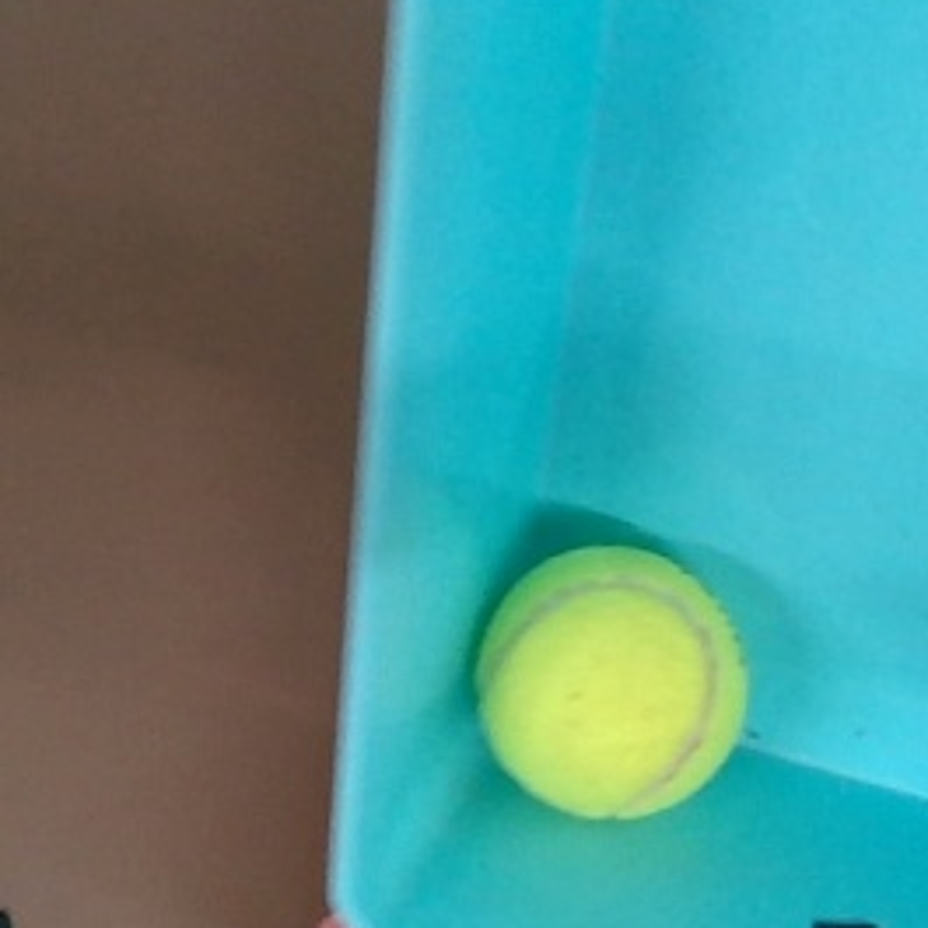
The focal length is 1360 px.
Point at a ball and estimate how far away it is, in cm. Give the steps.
Position in the image: (607, 684)
Opposite edges: (474, 684), (747, 684)
Span in pixels = 747 - 474 = 273 px
Physical span ≈ 6.5 cm
Depth = focal length * physical span / span in pixels = 1360 * 6.5 / 273 = 32.4 cm
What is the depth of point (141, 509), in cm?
39.3
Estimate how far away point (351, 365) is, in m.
0.351
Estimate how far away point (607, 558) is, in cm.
31.6
